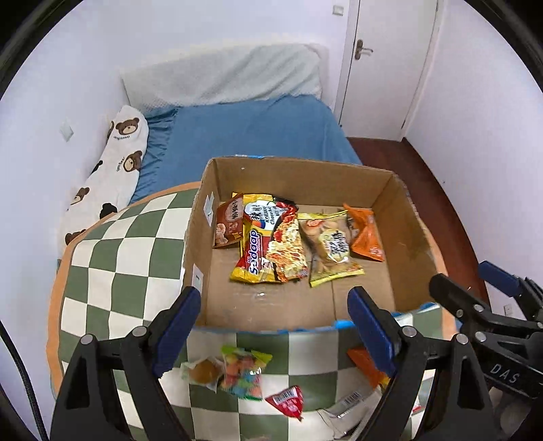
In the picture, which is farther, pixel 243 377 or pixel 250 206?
pixel 250 206

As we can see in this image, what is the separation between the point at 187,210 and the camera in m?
0.382

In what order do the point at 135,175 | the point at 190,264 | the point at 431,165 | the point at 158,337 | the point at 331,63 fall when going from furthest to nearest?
the point at 431,165 → the point at 331,63 → the point at 135,175 → the point at 190,264 → the point at 158,337

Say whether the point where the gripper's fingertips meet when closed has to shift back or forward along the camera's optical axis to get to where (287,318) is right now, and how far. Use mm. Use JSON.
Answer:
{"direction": "forward", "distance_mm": 160}

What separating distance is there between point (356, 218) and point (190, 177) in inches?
32.27

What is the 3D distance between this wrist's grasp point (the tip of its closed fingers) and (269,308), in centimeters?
18.5

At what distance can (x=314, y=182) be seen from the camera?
0.358m

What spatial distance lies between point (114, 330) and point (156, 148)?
3.670 feet

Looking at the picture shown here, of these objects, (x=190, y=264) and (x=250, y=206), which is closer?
(x=190, y=264)

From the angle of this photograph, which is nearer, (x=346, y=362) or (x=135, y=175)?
(x=346, y=362)

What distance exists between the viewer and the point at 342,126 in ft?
5.643

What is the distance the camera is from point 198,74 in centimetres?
111.3

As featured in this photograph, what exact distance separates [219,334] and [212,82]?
156.1 centimetres

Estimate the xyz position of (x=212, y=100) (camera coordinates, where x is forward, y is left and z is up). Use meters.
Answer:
(1.290, 0.464, 0.960)

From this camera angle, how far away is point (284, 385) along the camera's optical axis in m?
0.248

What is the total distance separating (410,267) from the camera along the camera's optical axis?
0.291m

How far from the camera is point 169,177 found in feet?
3.035

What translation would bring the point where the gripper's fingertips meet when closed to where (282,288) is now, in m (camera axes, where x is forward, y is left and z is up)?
(0.183, -0.012, -0.057)

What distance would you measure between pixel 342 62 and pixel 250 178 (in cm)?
157.5

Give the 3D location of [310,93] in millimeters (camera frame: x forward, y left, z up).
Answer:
(1331, -277, 1038)

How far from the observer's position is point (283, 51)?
1055mm

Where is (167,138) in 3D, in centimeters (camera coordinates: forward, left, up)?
(108.3, 66.7, 56.2)

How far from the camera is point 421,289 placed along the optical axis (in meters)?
0.257

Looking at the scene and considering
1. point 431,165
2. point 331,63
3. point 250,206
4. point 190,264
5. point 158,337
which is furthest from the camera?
point 431,165

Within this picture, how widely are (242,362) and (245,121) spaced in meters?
1.235

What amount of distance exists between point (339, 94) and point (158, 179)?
5.020ft

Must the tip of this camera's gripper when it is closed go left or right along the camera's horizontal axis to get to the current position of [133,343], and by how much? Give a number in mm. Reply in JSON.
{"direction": "left", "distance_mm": 55}
